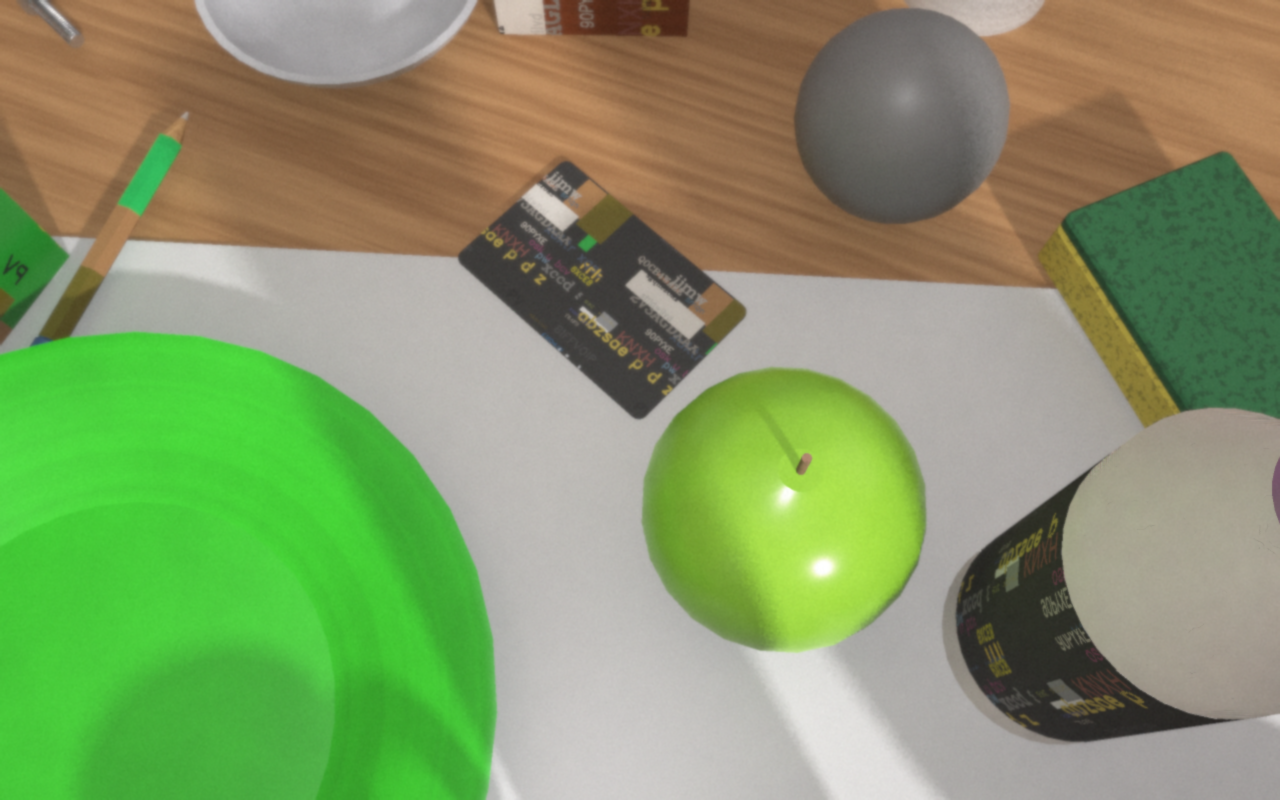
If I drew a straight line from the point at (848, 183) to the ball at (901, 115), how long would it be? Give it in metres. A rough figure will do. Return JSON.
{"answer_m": 0.03}

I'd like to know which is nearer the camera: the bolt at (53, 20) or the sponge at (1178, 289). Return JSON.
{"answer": "sponge"}

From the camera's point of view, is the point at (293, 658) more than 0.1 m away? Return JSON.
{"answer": true}

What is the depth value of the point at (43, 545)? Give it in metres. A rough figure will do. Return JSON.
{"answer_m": 0.33}

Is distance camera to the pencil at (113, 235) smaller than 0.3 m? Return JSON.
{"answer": false}

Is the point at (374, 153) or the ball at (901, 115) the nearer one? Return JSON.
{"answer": "ball at (901, 115)"}

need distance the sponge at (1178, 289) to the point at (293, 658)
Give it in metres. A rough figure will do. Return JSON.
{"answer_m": 0.29}

